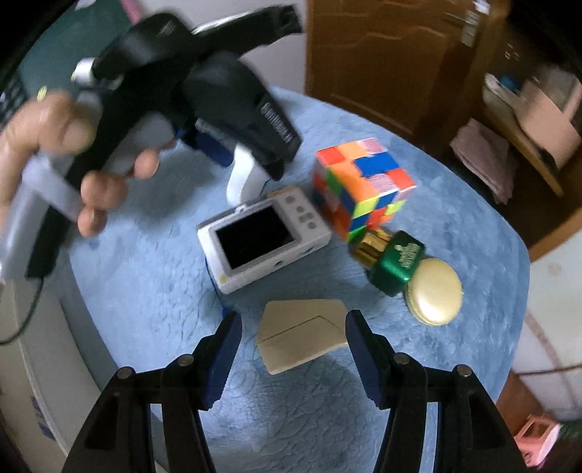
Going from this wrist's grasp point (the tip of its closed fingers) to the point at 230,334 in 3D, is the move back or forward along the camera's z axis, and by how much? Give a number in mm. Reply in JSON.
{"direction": "back", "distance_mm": 39}

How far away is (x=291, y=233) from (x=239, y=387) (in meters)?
0.115

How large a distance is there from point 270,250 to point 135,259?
0.123m

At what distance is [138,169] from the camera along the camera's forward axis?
0.094 m

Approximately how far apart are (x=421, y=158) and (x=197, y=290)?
0.272 m

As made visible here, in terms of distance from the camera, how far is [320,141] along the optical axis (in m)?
0.219

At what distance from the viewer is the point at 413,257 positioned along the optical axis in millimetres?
133

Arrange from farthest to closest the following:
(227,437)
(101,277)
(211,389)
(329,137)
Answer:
1. (329,137)
2. (101,277)
3. (227,437)
4. (211,389)

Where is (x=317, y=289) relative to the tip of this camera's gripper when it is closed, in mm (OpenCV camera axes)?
(20, -9, 29)

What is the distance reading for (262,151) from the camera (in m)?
0.115

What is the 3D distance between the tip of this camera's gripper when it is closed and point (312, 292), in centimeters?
3.3

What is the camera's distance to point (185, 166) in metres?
0.208

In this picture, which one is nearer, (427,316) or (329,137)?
(427,316)

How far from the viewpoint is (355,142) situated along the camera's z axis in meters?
0.149

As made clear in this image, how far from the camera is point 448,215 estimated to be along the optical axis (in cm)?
18.2

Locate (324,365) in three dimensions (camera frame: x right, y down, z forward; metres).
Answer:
(0.025, 0.078, 0.136)

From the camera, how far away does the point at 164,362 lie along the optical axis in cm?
13.3

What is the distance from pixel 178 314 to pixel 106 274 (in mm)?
93

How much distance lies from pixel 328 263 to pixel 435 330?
0.104 metres

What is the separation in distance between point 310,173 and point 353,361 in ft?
0.541

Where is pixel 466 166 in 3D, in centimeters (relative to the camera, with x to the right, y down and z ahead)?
(55.3, -26.1, 48.7)

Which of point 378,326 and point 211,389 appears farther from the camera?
point 378,326

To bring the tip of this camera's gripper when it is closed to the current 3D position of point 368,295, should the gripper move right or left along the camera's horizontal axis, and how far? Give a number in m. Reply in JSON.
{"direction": "right", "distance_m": 0.058}

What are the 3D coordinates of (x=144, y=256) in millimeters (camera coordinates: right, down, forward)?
(-125, 5, 166)

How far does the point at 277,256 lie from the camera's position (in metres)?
0.152

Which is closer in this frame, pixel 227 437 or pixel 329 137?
pixel 227 437

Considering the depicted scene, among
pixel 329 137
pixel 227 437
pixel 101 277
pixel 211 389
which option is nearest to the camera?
pixel 211 389
